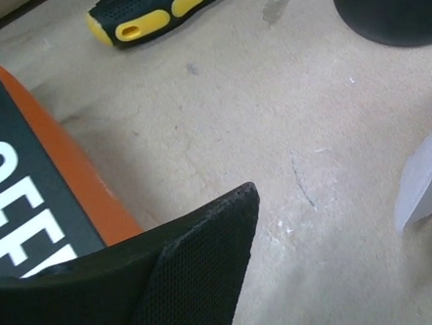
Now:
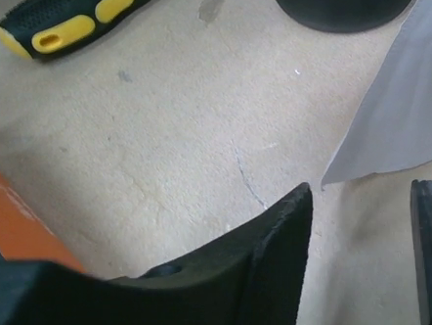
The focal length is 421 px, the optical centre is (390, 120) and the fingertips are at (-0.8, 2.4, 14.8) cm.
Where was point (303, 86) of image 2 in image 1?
[357, 95]
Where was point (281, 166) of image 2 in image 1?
[332, 171]
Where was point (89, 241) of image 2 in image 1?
[155, 221]
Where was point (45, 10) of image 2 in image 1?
[130, 3]
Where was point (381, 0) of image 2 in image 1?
out of view
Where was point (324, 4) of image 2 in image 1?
[382, 17]
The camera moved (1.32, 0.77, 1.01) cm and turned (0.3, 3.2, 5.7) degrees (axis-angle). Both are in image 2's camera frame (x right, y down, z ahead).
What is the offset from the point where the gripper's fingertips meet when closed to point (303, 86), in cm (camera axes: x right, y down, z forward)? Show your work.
In image 1: (357, 95)
Lens distortion: small
Corrected for the turn = (357, 95) rotated by (-0.3, -3.2, -5.7) degrees = (331, 102)
Parallax in x = 331 − 303 = 28 px
Pixels from centre = 331 − 390 = -59 px
Depth = (focal length × move right − pixels from centre × move ahead) ÷ parallax = (421 × 1.32 − (-59) × 1.01) ÷ 28 = (555.72 − (-59.59)) ÷ 28 = 615.31 ÷ 28 = 22.0 cm
Right of the camera = (x − centre x) × depth ÷ focal length = (303 − 390) × 22.0 ÷ 421 = -4.5 cm
Down from the camera = (y − centre y) × depth ÷ focal length = (86 − 120) × 22.0 ÷ 421 = -1.8 cm
From the fingertips = (right, down, depth) − fingertips = (-4.5, -1.8, 22.0) − (-0.8, 2.4, 14.8) = (-3.7, -4.2, 7.2) cm
Between the fingers? no
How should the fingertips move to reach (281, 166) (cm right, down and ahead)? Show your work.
In image 1: (332, 171)
Lens distortion: small
Corrected for the turn = (332, 171) rotated by (-0.3, -3.2, -5.7) degrees = (313, 180)
Parallax in x = 313 − 281 = 32 px
Pixels from centre = 313 − 390 = -77 px
Depth = (focal length × move right − pixels from centre × move ahead) ÷ parallax = (421 × 1.32 − (-77) × 1.01) ÷ 32 = (555.72 − (-77.77)) ÷ 32 = 633.49 ÷ 32 = 19.8 cm
Right of the camera = (x − centre x) × depth ÷ focal length = (281 − 390) × 19.8 ÷ 421 = -5.1 cm
Down from the camera = (y − centre y) × depth ÷ focal length = (166 − 120) × 19.8 ÷ 421 = 2.2 cm
From the fingertips = (right, down, depth) − fingertips = (-5.1, 2.2, 19.8) − (-0.8, 2.4, 14.8) = (-4.3, -0.2, 5.0) cm
Between the fingers? no
